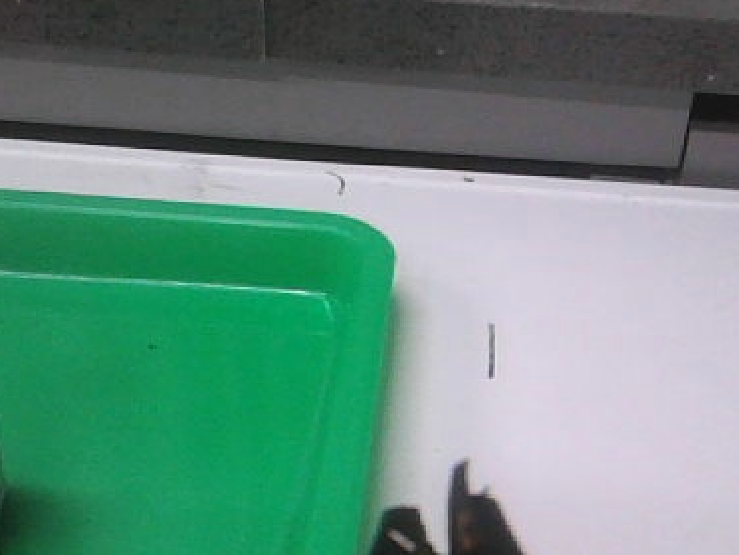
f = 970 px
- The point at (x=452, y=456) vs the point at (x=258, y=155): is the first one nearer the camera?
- Yep
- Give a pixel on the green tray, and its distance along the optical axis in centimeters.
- (x=363, y=286), 38.6 centimeters
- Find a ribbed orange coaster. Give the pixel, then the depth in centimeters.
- No ribbed orange coaster in view, so I can't say.
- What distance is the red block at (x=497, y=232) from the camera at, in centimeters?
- I can't tell, because I don't see any red block.
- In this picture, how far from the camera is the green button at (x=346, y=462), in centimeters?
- I don't see the green button anywhere in the frame.
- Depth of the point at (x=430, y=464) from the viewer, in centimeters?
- Approximately 34.0 centimeters
